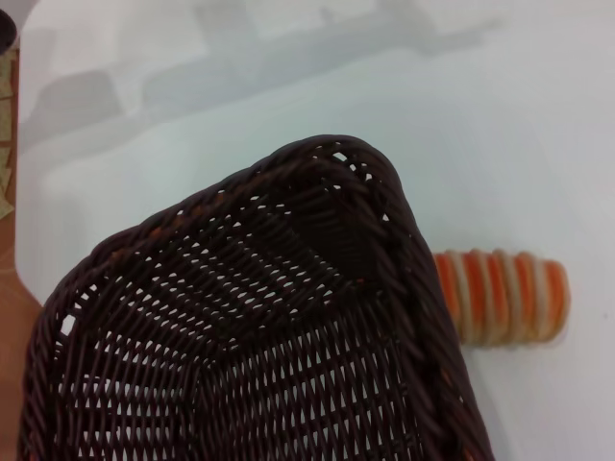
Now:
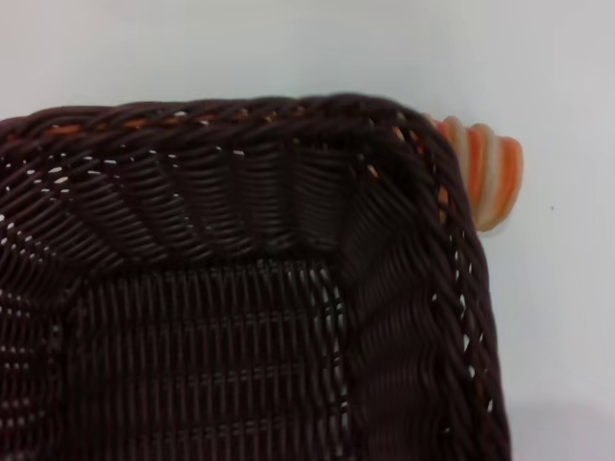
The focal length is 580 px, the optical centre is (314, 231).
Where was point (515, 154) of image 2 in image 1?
[559, 273]
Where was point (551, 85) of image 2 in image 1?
[582, 212]
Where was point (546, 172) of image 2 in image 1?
[592, 285]
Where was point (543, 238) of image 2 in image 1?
[601, 345]
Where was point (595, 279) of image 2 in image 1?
out of view
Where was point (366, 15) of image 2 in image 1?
[414, 175]
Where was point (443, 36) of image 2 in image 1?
[481, 182]
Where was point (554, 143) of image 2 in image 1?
[595, 260]
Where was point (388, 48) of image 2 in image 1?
[436, 198]
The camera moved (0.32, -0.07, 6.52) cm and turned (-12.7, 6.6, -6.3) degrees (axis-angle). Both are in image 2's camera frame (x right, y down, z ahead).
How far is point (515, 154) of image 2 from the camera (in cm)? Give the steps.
Match in image 1: (559, 273)
Lens distortion: small
Corrected for the turn = (559, 273) rotated by (12.7, -6.6, 6.3) degrees = (485, 167)
Parallax in x = 485 - 515 = -30 px
Pixels from centre = 485 - 314 = 171 px
Depth = (focal length * move right - pixels from centre * move ahead) / parallax = (580 * 0.32 - 171 * 6.52) / (-30) = (185.6 - 1114.92) / (-30) = -929.32 / (-30) = 31.0 cm
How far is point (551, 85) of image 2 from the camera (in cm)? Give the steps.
Match in image 1: (582, 212)
Lens distortion: small
Corrected for the turn = (582, 212) rotated by (12.7, -6.6, 6.3) degrees = (518, 110)
Parallax in x = 518 - 551 = -33 px
Pixels from centre = 518 - 314 = 204 px
Depth = (focal length * move right - pixels from centre * move ahead) / parallax = (580 * 0.32 - 204 * 6.52) / (-33) = (185.6 - 1330.08) / (-33) = -1144.48 / (-33) = 34.7 cm
